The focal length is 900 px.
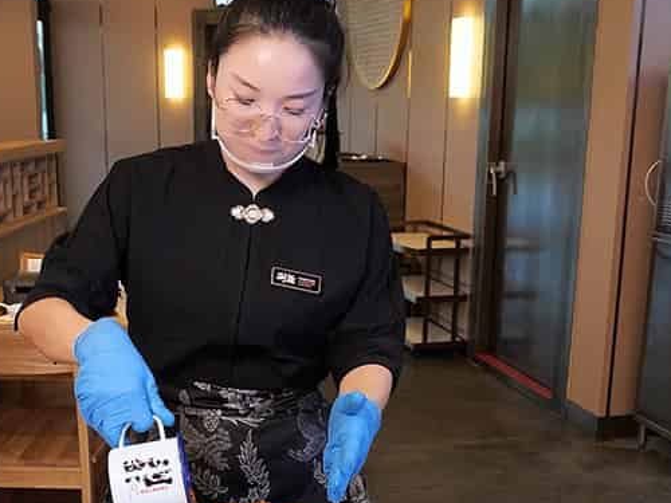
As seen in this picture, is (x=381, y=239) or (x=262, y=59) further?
(x=381, y=239)

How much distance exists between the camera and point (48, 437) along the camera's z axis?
9.59 ft

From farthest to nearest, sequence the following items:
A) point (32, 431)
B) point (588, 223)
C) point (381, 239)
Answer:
1. point (588, 223)
2. point (32, 431)
3. point (381, 239)

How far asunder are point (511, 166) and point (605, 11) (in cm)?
131

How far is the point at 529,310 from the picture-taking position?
17.8 ft

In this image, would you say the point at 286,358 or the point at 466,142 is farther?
the point at 466,142

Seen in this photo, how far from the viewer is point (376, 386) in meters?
1.59

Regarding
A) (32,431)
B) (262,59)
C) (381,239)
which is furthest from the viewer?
(32,431)

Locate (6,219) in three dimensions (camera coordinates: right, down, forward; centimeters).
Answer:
(-181, -17, 482)

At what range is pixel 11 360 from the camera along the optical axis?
2520 millimetres

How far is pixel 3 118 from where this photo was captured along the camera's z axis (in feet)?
26.4

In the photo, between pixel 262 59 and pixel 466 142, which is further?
pixel 466 142

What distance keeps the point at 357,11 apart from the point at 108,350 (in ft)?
24.1

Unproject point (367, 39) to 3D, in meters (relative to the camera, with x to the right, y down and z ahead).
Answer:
(0.25, -1.81, 8.09)

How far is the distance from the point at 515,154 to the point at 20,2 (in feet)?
15.7

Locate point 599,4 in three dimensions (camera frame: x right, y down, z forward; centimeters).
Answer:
(124, -116, 459)

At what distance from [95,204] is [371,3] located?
21.3 ft

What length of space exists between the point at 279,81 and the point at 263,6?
13cm

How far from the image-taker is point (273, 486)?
5.70 ft

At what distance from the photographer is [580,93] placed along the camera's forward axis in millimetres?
4788

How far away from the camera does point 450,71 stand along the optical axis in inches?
248

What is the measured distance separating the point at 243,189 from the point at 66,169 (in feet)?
26.4

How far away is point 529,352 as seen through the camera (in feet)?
17.9
